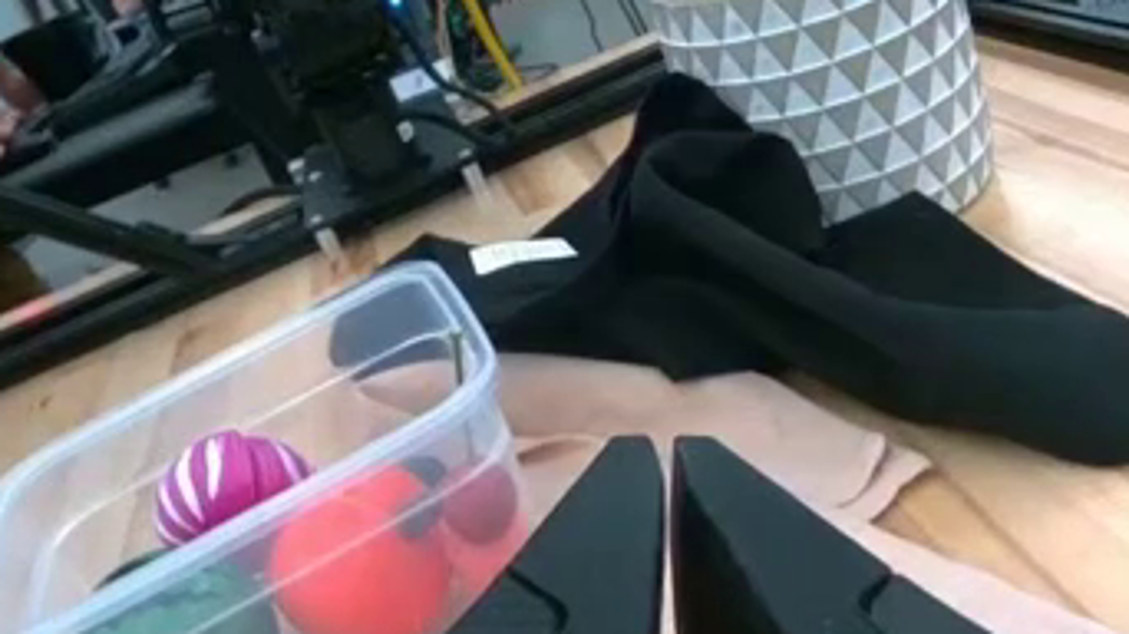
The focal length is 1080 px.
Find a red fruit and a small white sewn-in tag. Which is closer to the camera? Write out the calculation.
Red fruit: pixel (364, 596), depth ≈ 32.2 cm
Small white sewn-in tag: pixel (496, 255), depth ≈ 44.7 cm
Depths: 32.2 < 44.7
Closer to the camera: red fruit
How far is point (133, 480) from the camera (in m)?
0.39
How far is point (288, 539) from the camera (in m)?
0.30
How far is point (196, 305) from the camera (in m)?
0.73
